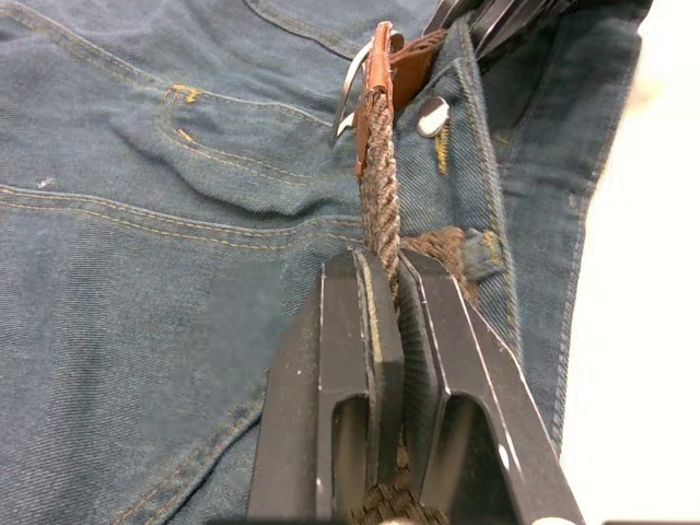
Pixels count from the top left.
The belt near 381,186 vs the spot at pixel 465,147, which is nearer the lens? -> belt near 381,186
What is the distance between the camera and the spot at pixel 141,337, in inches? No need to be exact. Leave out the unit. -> 6
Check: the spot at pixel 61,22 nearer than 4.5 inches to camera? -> nope
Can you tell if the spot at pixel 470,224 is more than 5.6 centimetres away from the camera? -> yep
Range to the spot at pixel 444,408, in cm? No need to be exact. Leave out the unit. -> 6
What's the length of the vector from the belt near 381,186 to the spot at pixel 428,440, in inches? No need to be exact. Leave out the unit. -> 2
